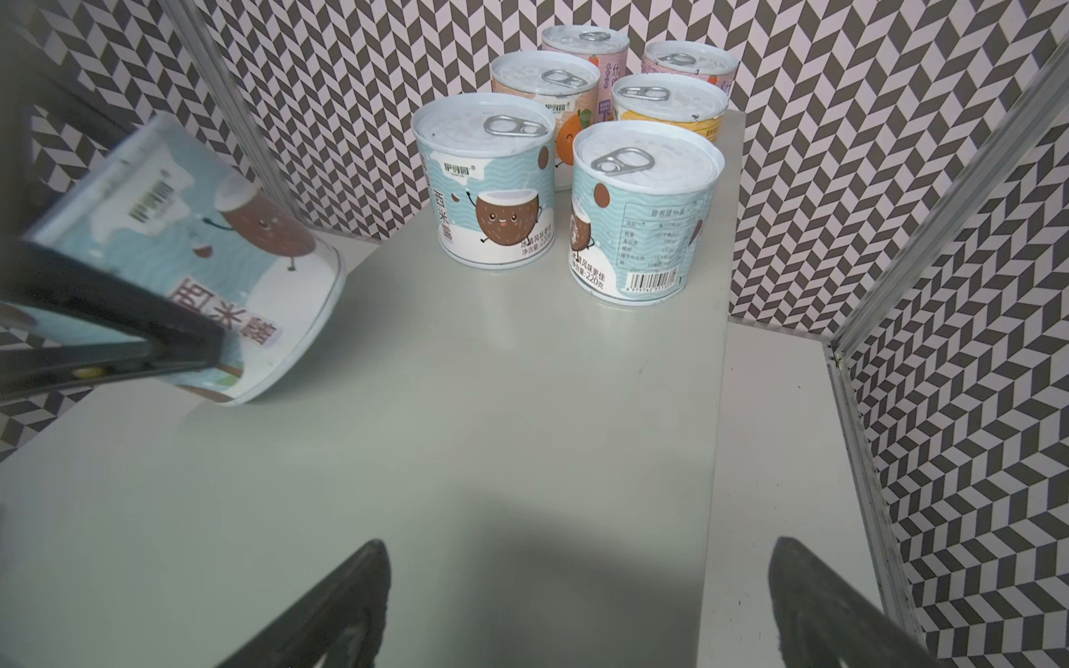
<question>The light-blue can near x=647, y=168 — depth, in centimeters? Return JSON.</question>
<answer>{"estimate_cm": 17.6}</answer>
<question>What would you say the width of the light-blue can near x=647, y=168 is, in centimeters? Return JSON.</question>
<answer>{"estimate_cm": 6.6}</answer>
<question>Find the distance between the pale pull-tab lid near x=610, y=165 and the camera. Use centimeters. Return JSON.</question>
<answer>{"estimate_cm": 17.7}</answer>
